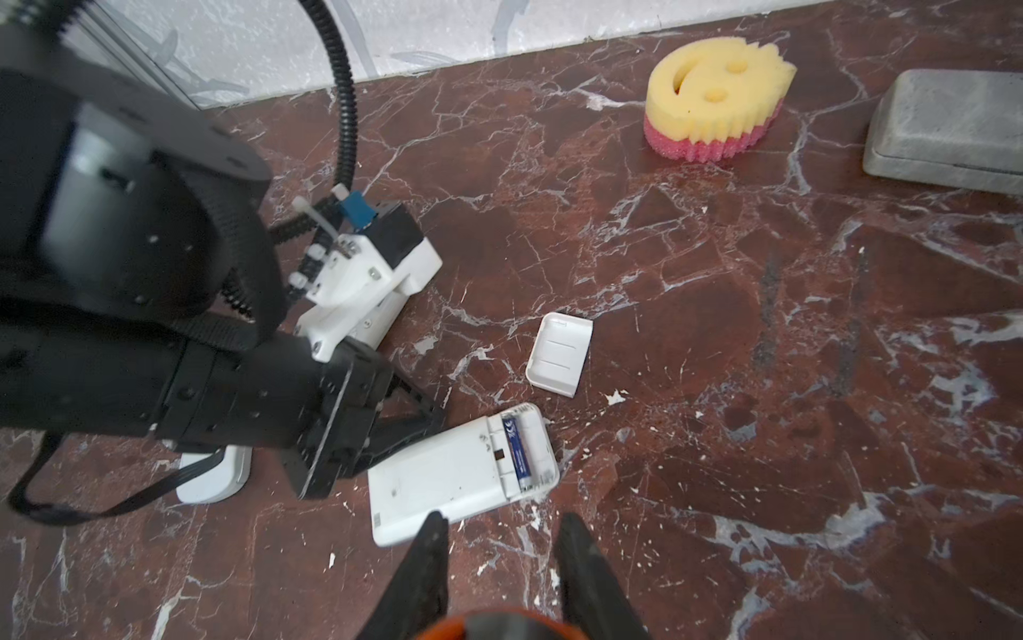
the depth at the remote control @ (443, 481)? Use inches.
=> roughly 9.4 in
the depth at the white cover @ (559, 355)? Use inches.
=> roughly 10.5 in
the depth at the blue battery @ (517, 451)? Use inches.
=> roughly 9.4 in
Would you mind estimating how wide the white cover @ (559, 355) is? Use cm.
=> roughly 3.9 cm
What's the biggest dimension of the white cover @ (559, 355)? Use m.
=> roughly 0.055 m
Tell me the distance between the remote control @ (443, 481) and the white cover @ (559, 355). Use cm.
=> roughly 11.5 cm
